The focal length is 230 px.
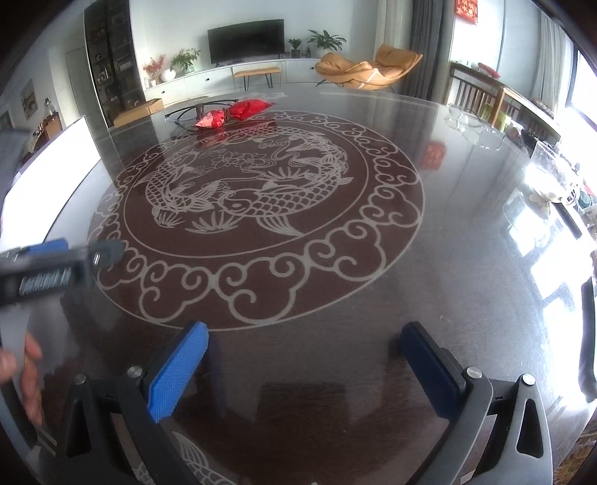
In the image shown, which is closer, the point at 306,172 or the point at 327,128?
the point at 306,172

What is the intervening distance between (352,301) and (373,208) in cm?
8.2

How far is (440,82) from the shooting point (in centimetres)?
150.8

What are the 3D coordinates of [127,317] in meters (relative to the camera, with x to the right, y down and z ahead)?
(-0.116, 0.041, 0.116)

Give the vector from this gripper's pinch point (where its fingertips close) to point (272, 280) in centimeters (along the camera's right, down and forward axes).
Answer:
(-1.8, -2.2, 0.5)

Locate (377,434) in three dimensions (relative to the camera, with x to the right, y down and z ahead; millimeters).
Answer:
(36, 86, 82)

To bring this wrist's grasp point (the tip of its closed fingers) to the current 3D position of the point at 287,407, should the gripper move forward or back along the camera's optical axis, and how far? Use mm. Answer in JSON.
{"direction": "back", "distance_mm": 37}

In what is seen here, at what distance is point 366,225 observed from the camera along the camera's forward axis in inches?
6.34

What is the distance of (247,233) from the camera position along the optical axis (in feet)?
0.51

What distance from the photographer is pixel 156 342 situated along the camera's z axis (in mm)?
109

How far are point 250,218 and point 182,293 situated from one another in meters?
0.07

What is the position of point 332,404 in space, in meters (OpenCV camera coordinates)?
(0.014, 0.071, 0.093)

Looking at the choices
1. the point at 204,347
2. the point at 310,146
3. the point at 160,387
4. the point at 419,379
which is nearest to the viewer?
the point at 160,387

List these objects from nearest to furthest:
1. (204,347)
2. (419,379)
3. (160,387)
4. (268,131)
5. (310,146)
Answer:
(160,387), (419,379), (204,347), (310,146), (268,131)

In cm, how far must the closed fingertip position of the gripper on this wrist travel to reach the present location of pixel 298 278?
2.4

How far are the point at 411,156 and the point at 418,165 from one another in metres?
0.02

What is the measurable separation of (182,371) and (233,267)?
0.07 m

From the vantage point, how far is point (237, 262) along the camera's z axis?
0.14 metres

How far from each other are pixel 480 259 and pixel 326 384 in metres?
0.15

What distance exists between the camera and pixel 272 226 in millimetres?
160

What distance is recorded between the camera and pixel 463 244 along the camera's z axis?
15.1 cm

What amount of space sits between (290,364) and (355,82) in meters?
1.99

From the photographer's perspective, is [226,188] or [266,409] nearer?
[266,409]

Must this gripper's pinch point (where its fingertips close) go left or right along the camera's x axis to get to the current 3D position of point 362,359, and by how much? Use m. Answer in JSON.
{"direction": "right", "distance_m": 0.030}

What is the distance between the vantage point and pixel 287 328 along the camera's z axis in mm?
117

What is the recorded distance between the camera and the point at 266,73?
1860mm

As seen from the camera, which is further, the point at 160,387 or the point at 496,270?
the point at 496,270
